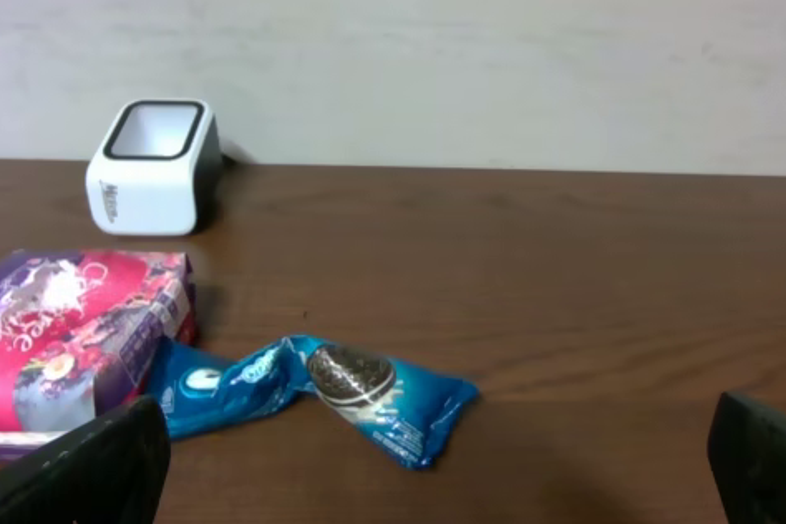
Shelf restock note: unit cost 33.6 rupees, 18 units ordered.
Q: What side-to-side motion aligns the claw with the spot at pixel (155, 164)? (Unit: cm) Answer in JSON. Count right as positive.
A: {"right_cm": -22.7}
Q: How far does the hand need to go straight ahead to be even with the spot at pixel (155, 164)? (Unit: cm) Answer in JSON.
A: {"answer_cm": 35.1}
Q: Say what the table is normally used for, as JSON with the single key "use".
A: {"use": "holding objects on a flat surface"}
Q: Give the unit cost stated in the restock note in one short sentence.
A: The unit cost is 33.6 rupees.
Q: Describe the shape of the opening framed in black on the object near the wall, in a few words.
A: Square with rounded corners
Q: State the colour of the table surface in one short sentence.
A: The table surface is dark brown.
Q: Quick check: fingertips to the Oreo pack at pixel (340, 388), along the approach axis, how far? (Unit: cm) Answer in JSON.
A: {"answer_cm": 14.7}
